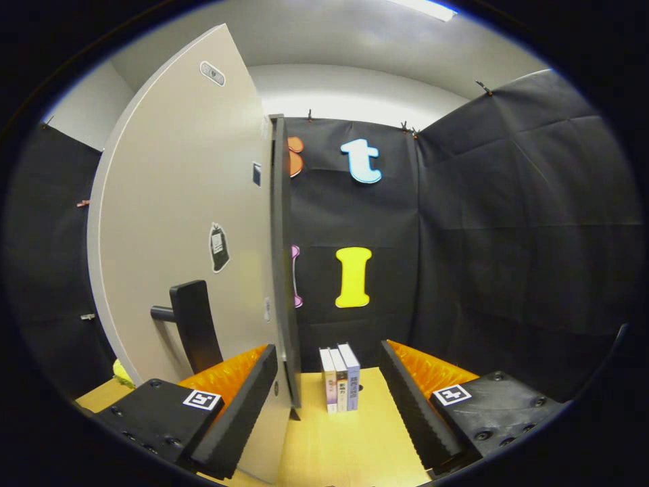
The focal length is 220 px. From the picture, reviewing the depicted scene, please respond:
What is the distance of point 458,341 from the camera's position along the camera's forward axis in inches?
28.87

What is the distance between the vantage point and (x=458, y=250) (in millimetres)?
799

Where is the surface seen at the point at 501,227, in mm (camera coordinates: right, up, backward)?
(643, 75, -614)

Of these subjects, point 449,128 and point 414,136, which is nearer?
point 449,128

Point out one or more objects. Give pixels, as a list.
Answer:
- table [347,446]
- black handle [196,325]
- cabinet door [179,222]

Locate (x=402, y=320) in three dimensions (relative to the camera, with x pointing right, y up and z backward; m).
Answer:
(0.362, -0.408, -0.924)

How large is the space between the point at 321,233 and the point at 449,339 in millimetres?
784

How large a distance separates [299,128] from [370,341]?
1.189 meters

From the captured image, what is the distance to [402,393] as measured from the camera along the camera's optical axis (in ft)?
0.275

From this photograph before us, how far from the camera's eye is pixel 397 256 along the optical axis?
3.066 feet

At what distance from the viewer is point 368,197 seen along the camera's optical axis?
0.929 m

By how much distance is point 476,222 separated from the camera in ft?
2.370

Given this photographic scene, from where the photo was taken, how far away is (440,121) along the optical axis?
82.6 cm

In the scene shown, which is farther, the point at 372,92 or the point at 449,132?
the point at 372,92

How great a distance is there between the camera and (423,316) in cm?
89.6

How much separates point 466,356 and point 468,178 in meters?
0.854

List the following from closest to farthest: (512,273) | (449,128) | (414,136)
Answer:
1. (512,273)
2. (449,128)
3. (414,136)

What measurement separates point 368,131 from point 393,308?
3.194 feet
